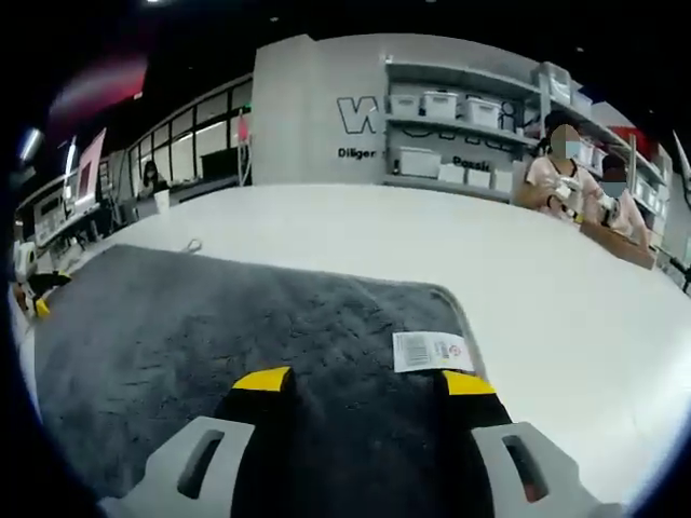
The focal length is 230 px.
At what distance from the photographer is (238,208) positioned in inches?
20.77

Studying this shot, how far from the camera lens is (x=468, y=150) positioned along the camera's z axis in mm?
2055

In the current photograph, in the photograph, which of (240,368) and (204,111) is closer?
(240,368)

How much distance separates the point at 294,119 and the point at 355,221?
2.615m

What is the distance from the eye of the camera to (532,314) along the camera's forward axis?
0.556ft

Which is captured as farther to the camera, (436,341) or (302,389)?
(436,341)

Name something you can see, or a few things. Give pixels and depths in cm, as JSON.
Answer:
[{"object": "white tabletop", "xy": [540, 291], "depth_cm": 20.3}]

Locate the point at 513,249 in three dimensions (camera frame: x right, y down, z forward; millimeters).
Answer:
(258, -31, 316)

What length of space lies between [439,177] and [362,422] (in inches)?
85.34

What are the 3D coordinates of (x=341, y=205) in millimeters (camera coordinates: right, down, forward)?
(-38, -148, 522)

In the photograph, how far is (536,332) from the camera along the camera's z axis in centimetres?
14.8

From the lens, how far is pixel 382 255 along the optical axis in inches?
10.83

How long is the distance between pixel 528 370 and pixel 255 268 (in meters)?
0.272

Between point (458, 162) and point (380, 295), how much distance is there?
2.534 metres

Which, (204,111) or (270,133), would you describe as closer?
(270,133)

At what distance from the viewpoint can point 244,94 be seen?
101.23 inches

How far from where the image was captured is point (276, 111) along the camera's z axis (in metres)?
2.179

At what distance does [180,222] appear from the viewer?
44.9 cm
